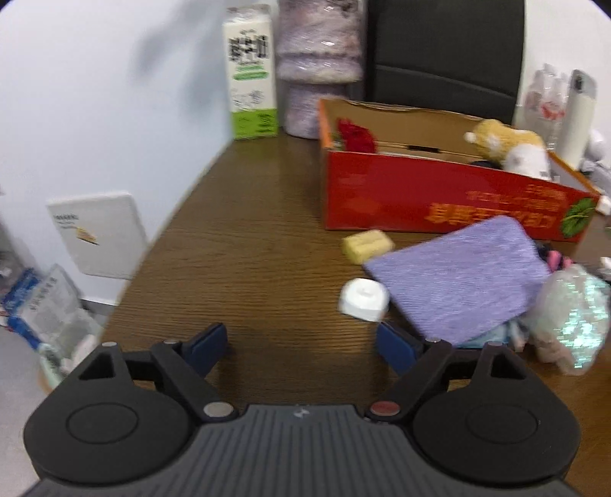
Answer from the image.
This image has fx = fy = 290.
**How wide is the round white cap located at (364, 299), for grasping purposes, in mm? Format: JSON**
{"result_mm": 31}

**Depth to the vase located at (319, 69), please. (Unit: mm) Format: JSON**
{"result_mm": 339}

